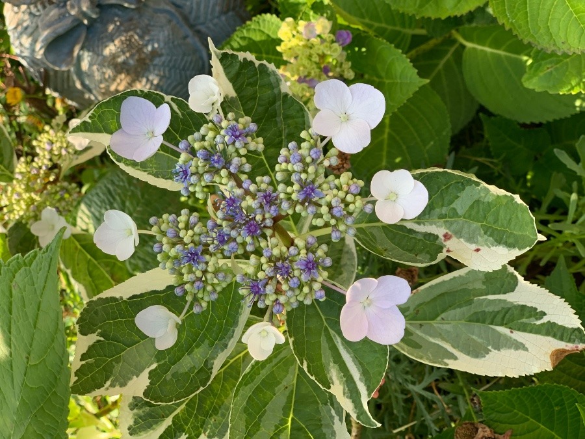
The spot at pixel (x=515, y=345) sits 446 mm from the camera.
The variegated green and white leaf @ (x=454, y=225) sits 416 mm from the camera.
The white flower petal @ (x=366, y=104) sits 396 mm from the camera.
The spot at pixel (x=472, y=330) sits 457 mm from the camera.
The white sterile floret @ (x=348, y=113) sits 401 mm from the camera.
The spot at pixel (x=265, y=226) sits 407 mm from the camera.
